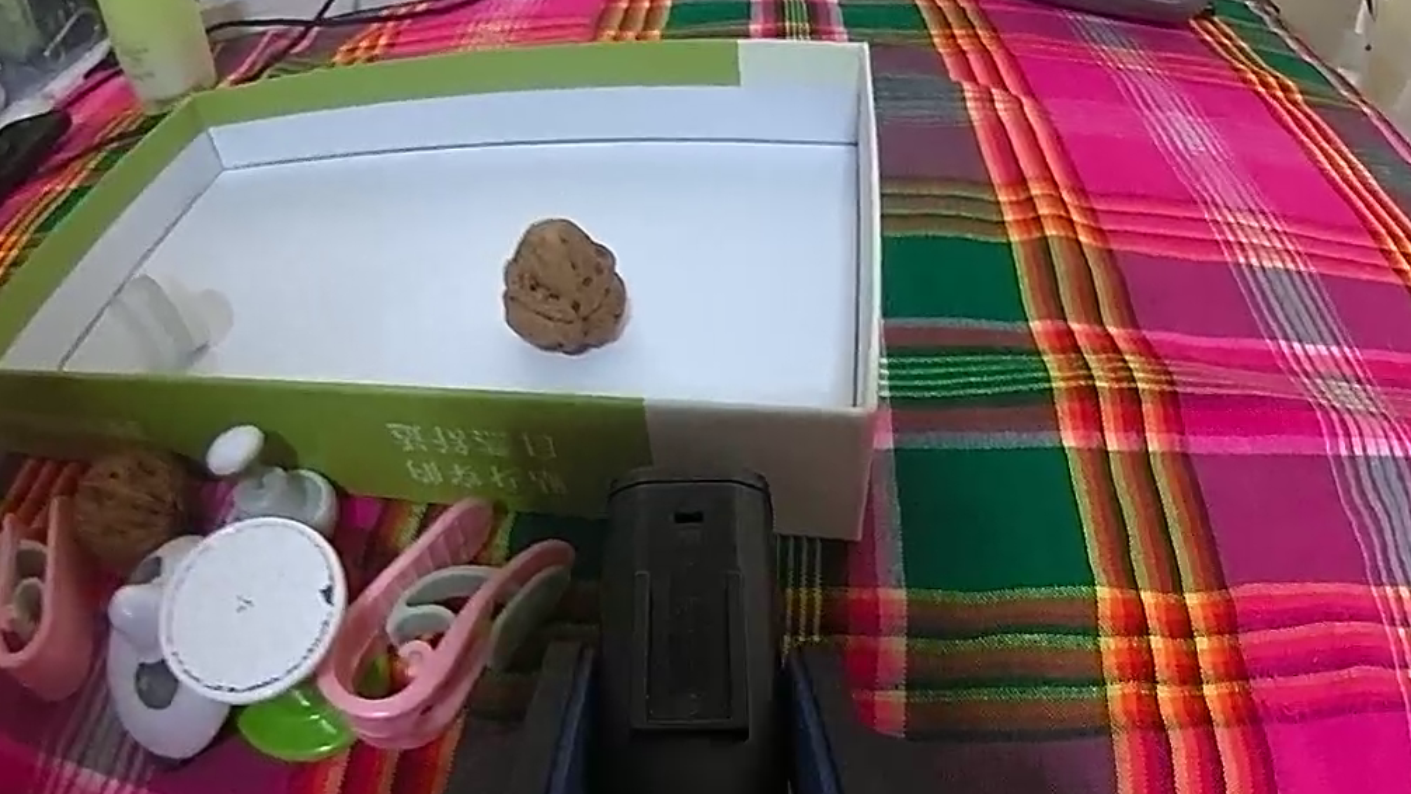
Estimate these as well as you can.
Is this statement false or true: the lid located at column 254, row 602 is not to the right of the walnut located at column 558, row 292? true
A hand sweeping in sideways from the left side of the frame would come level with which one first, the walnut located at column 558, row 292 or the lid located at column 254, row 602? the lid
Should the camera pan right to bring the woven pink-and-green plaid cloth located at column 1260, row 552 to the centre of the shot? yes
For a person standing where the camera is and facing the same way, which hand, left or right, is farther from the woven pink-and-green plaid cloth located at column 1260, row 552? left
